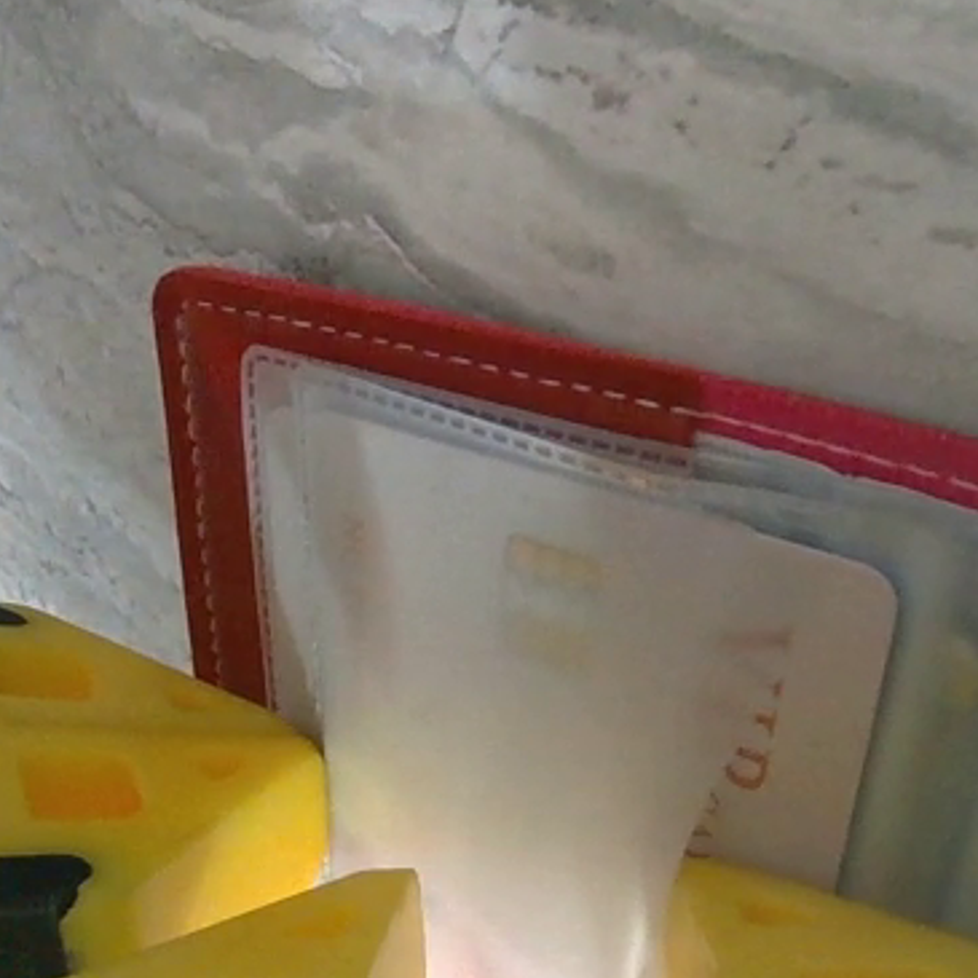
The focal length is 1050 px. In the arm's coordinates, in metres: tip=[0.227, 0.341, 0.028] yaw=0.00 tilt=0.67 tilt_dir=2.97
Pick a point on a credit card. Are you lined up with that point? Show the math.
Credit card: at (773, 676)
Going straight down, the gripper lands at: (610, 851)
Offset right in the image ≈ 0.015 m
Offset up in the image ≈ 0.023 m
Image right, in the arm's axes = (cos(yaw), sin(yaw)) = (cos(0.00), sin(0.00)) = (1.000, 0.000)
Image up, in the arm's axes = (-sin(yaw), cos(yaw)) = (0.000, 1.000)
Move = offset right × image right + offset up × image up = 0.015 × (1.000, 0.000) + 0.023 × (0.000, 1.000) = (0.015, 0.023) m
Target = tip + move = (0.227, 0.341) + (0.015, 0.023) = (0.242, 0.364) m
Distance to move = √(0.015² + 0.023²) = 0.027 m
Lined up (within 0.02 m)? 0.027 ≥ 0.02, so no
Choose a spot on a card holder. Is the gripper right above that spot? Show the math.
Card holder: at (207, 489)
Going straight down, the gripper lands at: (610, 851)
Offset right in the image ≈ -0.053 m
Offset up in the image ≈ 0.028 m
Image right, in the arm's axes = (cos(yaw), sin(yaw)) = (cos(0.00), sin(0.00)) = (1.000, 0.000)
Image up, in the arm's axes = (-sin(yaw), cos(yaw)) = (0.000, 1.000)
Move = offset right × image right + offset up × image up = -0.053 × (1.000, 0.000) + 0.028 × (0.000, 1.000) = (-0.053, 0.028) m
Target = tip + move = (0.227, 0.341) + (-0.053, 0.028) = (0.174, 0.369) m
Distance to move = √((-0.053)² + 0.028²) = 0.060 m
Lined up (within 0.02 m)? 0.060 ≥ 0.02, so no
